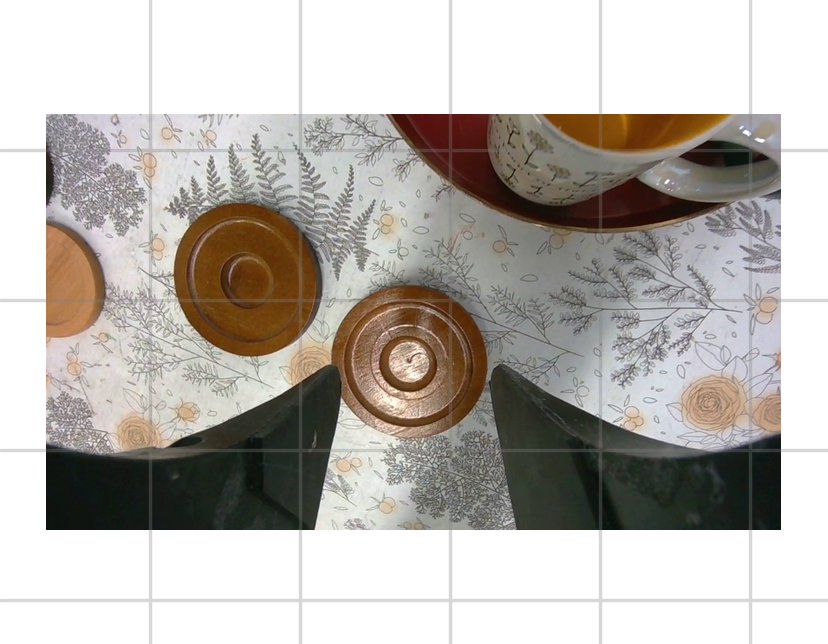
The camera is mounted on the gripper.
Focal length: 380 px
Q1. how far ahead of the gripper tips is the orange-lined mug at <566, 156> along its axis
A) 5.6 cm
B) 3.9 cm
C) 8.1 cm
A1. A) 5.6 cm

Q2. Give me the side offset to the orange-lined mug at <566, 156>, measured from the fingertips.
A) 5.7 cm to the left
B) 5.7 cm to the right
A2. B) 5.7 cm to the right

